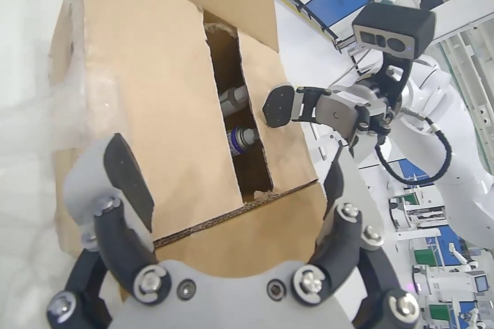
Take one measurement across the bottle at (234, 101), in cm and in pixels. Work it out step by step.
Physical span ~ 3.7 cm
Opposite edges: (228, 89), (239, 110)
Span in pixels = sqrt((239 - 228)**2 + (110 - 89)**2) = 24 px
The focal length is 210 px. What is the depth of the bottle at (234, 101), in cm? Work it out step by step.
Depth = focal length * physical span / span in pixels = 210 * 3.7 / 24 = 32.4 cm
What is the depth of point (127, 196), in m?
0.085
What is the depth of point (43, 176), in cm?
22.6
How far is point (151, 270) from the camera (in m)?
0.062
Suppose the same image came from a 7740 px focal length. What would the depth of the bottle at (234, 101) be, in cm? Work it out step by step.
Depth = focal length * physical span / span in pixels = 7740 * 3.7 / 24 = 1193.2 cm
